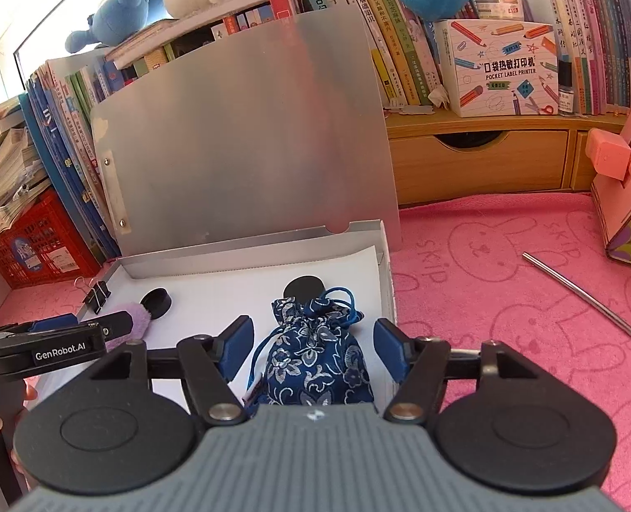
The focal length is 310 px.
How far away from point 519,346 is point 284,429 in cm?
18.3

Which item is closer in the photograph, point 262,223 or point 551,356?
point 551,356

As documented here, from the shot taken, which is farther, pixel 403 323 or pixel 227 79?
pixel 227 79

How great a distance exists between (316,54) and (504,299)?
24.4 cm

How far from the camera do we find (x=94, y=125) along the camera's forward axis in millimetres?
269

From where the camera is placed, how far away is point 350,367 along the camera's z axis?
0.525 feet

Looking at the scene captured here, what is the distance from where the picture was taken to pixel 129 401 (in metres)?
0.053

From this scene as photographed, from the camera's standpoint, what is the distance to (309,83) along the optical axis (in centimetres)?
22.8

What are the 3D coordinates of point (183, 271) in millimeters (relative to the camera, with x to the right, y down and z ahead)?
(-137, 16, 302)

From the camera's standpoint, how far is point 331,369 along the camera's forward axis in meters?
0.156

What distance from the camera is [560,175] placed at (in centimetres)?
24.9

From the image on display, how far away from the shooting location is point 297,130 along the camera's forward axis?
0.246m

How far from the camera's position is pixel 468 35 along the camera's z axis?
0.645 ft

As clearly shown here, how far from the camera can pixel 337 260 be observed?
26.4 centimetres

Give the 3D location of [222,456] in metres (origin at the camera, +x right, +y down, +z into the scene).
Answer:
(-0.016, 0.035, 0.044)

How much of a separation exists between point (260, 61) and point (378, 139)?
122mm

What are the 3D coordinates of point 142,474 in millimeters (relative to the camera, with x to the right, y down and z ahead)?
(-28, 36, 35)

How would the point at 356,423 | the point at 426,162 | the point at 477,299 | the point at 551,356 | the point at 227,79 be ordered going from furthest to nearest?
the point at 426,162
the point at 227,79
the point at 477,299
the point at 551,356
the point at 356,423

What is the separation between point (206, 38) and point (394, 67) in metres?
0.199

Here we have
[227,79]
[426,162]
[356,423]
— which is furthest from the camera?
[426,162]

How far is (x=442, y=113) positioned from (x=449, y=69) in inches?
1.91

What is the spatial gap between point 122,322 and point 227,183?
156 millimetres

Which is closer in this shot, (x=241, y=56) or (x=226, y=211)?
(x=241, y=56)
